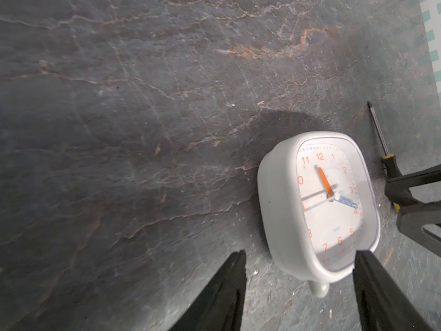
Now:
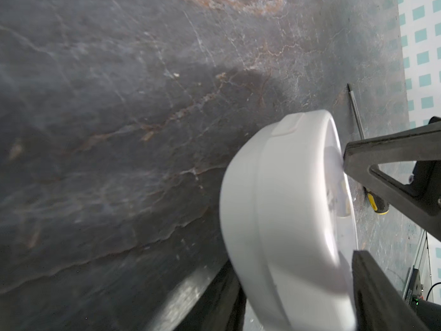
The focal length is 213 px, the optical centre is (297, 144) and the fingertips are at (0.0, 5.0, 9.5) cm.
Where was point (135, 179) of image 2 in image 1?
[210, 170]
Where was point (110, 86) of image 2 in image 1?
[198, 114]
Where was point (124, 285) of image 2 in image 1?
[204, 235]
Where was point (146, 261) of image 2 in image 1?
[215, 223]
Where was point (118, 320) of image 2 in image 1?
[201, 257]
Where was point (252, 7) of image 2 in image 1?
[282, 52]
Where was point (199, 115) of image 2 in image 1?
[247, 130]
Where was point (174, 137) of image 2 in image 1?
[231, 144]
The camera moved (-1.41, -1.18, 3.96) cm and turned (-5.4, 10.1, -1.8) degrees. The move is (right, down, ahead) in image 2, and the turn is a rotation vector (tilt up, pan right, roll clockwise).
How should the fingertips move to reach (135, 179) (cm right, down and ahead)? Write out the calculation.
In image 1: (210, 170)
Lens distortion: small
With the camera's turn undone = (210, 170) rotated by (5.4, -10.1, 1.8) degrees = (163, 148)
Shift in y = 148 - 179 = -31 px
Pixels from centre = 148 - 144 = 4 px
Depth = (focal length · move down - pixels from centre · move ahead) / shift = (213 · (-1.18) - 4 · 3.96) / (-31) = (-251.34 - 15.84) / (-31) = -267.18 / (-31) = 8.6 cm
Right of the camera = (x - centre x) · depth / focal length = (135 - 297) · 8.6 / 213 = -6.5 cm
Down from the camera = (y - centre y) · depth / focal length = (179 - 144) · 8.6 / 213 = 1.4 cm
Offset = (right, down, depth) - fingertips = (-6.5, 1.4, 8.6) - (0.0, 5.0, 9.5) = (-6.5, -3.6, -0.9) cm
Between the fingers? no
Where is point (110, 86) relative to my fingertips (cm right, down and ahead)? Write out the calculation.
In image 1: (198, 114)
Lens distortion: small
With the camera's turn undone = (198, 114) rotated by (5.4, -10.1, 1.8) degrees = (147, 85)
Shift in x = 147 - 110 = 37 px
Pixels from centre = 147 - 297 = -150 px
Depth = (focal length · move right - pixels from centre · move ahead) / shift = (213 · (-1.41) - (-150) · 3.96) / 37 = (-300.33 - (-594)) / 37 = 293.67 / 37 = 7.9 cm
Right of the camera ≈ -7.0 cm
Down from the camera ≈ -2.0 cm
Offset = (right, down, depth) - fingertips = (-7.0, -2.0, 7.9) - (0.0, 5.0, 9.5) = (-7.0, -7.0, -1.6) cm
Between the fingers? no
